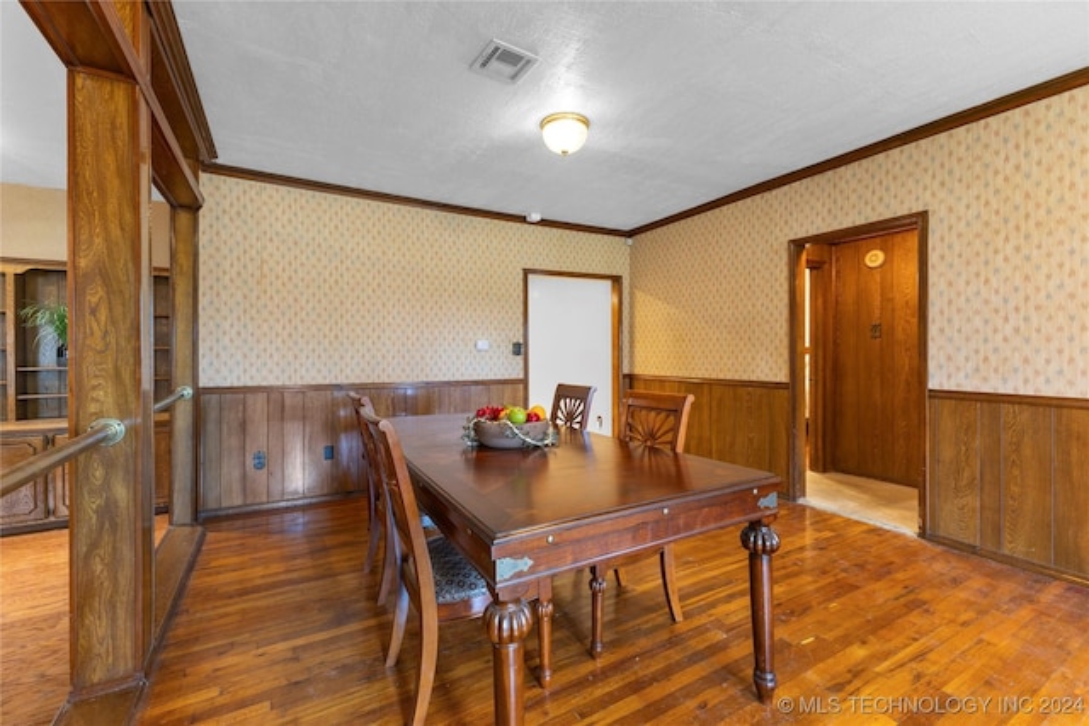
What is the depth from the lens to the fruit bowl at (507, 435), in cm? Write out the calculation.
Edge pixels: (473, 434), (552, 436)
Real size parallel to the image plane ≈ 32.6 cm
Apparent size = √((552 − 473)² + (436 − 434)²) = 79 px
Focal length ≈ 500 px
Depth = focal length × real size ÷ apparent size = 500 × 32.6 ÷ 79 = 206.3 cm
